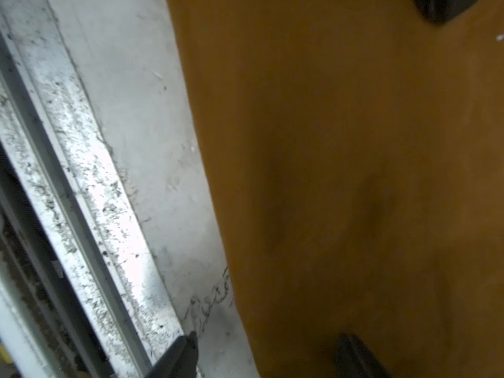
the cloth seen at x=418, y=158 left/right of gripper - right
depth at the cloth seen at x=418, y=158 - 101 millimeters
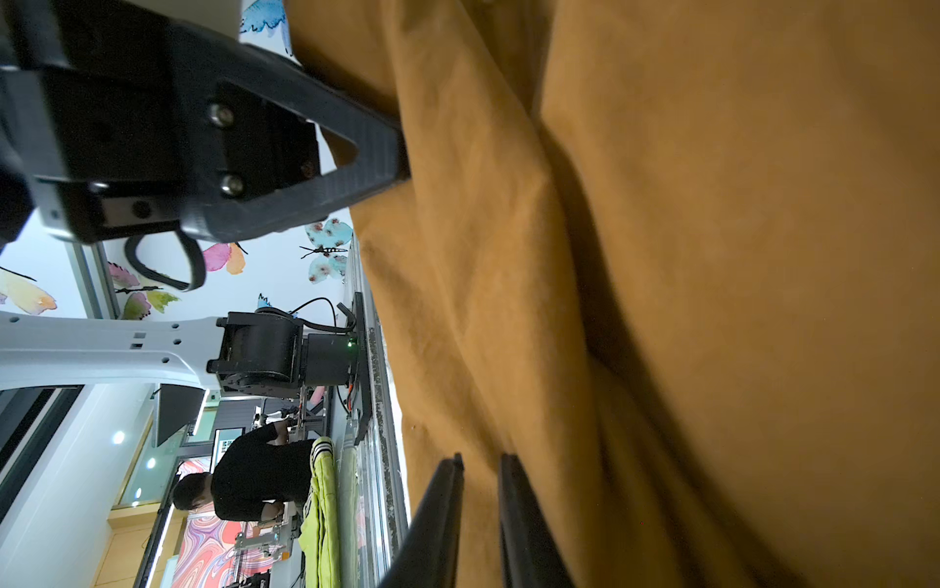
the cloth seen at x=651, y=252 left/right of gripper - right
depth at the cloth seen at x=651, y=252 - 60 millimeters
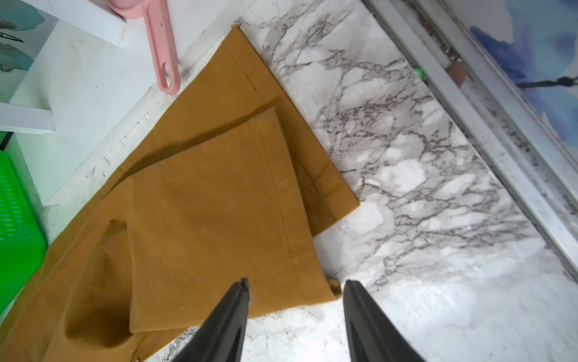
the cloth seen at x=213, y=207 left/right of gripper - left
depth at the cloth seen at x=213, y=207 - 176 millimeters
